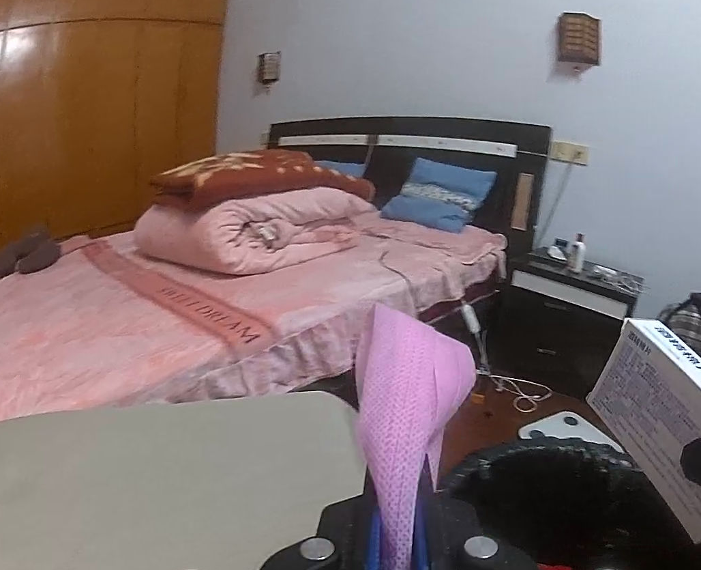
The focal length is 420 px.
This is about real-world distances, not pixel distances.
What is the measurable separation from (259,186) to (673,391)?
1.199 meters

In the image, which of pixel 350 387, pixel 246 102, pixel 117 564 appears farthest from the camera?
pixel 246 102

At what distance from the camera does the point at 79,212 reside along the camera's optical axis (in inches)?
104.73

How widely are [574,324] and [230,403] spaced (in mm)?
1275

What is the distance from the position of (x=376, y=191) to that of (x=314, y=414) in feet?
6.130

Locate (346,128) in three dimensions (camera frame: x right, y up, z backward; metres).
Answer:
(-0.039, 0.931, -2.365)

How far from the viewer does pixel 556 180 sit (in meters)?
1.653

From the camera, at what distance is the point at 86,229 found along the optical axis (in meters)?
2.739

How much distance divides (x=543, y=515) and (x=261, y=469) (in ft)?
1.084

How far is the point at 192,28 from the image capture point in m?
2.864

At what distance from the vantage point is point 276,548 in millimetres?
308

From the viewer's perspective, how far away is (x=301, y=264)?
4.350 feet

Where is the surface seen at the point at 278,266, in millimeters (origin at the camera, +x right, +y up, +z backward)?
(-218, 59, -1263)

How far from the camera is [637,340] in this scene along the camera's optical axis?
0.541 feet

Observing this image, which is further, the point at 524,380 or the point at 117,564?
the point at 524,380

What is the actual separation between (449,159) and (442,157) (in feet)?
0.132

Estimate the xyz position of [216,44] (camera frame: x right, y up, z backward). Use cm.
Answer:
(-119.7, 213.1, -308.7)

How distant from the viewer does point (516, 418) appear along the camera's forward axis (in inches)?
50.69

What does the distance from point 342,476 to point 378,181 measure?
1985mm

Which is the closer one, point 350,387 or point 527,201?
point 350,387

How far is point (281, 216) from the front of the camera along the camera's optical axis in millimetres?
1286

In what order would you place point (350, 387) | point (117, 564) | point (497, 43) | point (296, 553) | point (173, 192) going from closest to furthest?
1. point (296, 553)
2. point (117, 564)
3. point (350, 387)
4. point (173, 192)
5. point (497, 43)

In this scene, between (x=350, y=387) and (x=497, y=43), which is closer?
(x=350, y=387)
